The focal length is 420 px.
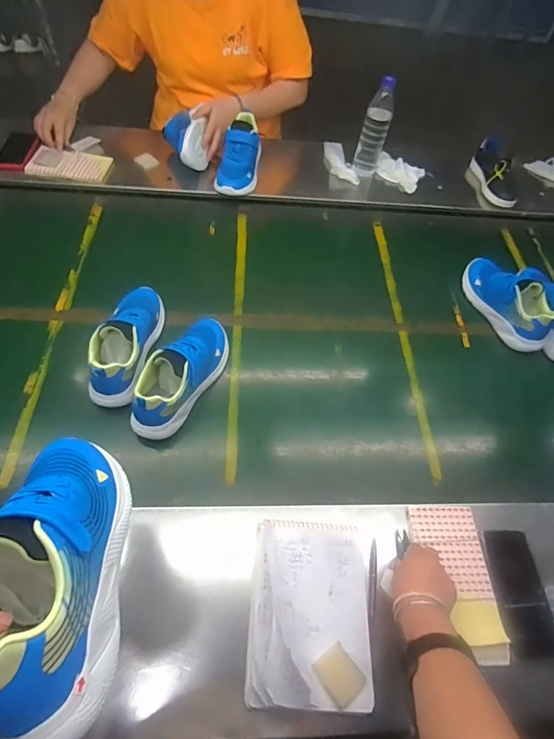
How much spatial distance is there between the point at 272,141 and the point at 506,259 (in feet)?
2.381

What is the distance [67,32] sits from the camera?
1.492m

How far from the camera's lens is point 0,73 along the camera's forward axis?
1.482 metres

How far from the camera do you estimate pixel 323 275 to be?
110.2 cm

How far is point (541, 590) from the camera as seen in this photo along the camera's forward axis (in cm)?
58.7

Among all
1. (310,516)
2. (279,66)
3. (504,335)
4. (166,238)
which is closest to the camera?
(310,516)

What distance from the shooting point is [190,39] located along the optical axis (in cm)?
100.6

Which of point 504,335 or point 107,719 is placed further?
point 504,335

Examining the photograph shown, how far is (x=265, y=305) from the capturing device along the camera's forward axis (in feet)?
3.643

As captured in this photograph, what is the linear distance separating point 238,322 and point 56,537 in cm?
59.2

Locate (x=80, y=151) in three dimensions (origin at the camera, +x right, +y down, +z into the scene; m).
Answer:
(-0.494, -0.549, 1.050)

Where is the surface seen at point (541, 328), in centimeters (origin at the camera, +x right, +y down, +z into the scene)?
(51.9, -8.0, 81.8)

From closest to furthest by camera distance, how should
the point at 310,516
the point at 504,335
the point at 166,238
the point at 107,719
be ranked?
the point at 107,719, the point at 310,516, the point at 504,335, the point at 166,238

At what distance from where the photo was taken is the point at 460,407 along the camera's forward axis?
97.1 centimetres

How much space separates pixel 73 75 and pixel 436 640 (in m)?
1.396

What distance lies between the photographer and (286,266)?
1091 millimetres

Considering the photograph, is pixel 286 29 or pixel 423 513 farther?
pixel 286 29

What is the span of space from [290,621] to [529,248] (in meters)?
1.038

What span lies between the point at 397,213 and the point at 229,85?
544mm

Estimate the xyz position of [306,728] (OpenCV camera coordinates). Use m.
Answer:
(0.034, 0.424, 0.493)

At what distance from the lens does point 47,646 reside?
0.251 m

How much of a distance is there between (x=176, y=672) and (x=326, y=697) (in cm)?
18.4

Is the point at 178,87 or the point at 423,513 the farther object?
the point at 178,87
